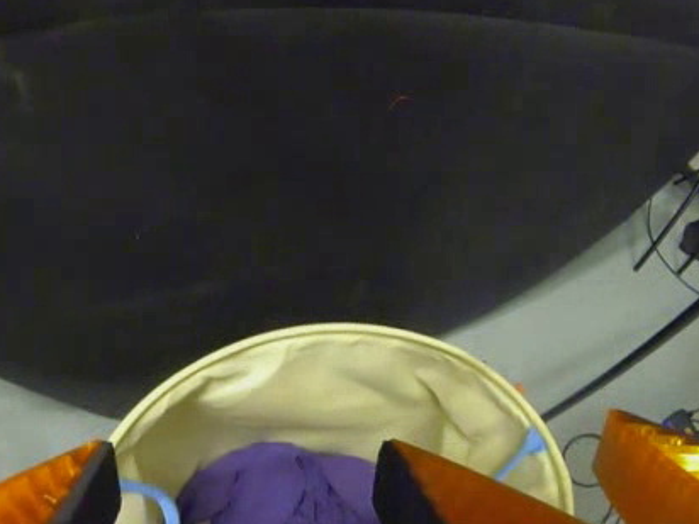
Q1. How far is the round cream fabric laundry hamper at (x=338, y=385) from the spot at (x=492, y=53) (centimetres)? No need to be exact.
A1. The 3D distance between the round cream fabric laundry hamper at (x=338, y=385) and the spot at (x=492, y=53) comes to 37cm.

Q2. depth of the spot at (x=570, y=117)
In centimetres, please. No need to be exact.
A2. Along the camera's viewing axis, the spot at (x=570, y=117) is 54cm out.

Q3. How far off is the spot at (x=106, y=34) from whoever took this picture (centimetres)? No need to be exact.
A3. The camera sees the spot at (x=106, y=34) at a depth of 32cm.

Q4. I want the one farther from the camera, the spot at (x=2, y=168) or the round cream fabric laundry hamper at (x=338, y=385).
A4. Of the spot at (x=2, y=168) and the round cream fabric laundry hamper at (x=338, y=385), the one farther from the camera is the round cream fabric laundry hamper at (x=338, y=385).

